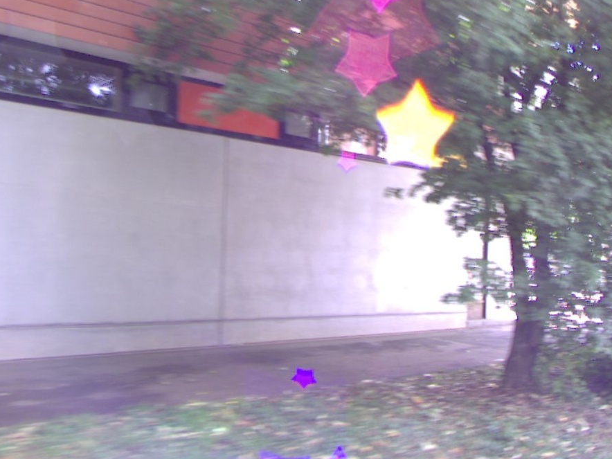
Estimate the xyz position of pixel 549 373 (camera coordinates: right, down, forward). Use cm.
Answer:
(285, 162, 789)

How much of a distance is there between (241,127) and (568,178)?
6502 mm

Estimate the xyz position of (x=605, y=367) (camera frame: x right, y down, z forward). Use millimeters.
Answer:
(3057, 1358, 6888)

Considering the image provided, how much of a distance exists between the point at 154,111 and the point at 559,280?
253 inches

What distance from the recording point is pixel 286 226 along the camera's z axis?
1100cm

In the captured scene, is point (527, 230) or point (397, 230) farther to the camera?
point (397, 230)

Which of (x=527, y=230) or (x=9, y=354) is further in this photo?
(x=9, y=354)

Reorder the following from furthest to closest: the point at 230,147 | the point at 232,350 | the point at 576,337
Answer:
the point at 230,147, the point at 232,350, the point at 576,337

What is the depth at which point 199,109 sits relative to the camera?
224 inches

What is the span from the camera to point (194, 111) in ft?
18.7

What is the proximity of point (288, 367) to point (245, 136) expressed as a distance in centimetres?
369

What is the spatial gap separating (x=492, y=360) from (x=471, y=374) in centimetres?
111

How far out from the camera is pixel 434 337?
11.9 m

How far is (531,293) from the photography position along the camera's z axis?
5412 mm

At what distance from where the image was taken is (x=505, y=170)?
192 inches

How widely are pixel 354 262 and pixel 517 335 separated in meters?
5.14

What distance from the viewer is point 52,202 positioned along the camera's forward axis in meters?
8.77

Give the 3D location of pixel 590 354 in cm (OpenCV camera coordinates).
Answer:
(278, 117, 659)

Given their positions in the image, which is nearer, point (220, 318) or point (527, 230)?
point (527, 230)

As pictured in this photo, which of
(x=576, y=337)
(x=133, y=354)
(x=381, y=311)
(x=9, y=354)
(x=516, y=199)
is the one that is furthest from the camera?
(x=381, y=311)

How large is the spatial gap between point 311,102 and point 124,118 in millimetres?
5025

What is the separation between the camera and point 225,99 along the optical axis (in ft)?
17.9

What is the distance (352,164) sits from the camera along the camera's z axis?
1187 cm
